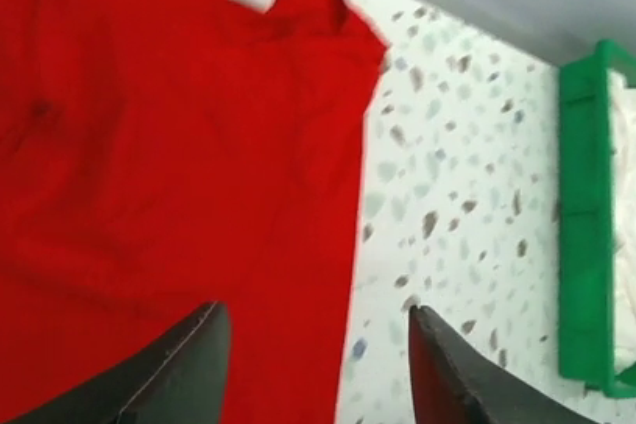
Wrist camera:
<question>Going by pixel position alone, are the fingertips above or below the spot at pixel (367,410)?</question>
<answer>above</answer>
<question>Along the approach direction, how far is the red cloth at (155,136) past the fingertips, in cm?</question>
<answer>18.7</answer>
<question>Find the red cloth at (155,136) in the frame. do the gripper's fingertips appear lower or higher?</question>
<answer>lower</answer>
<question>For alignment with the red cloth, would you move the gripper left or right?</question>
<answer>left</answer>
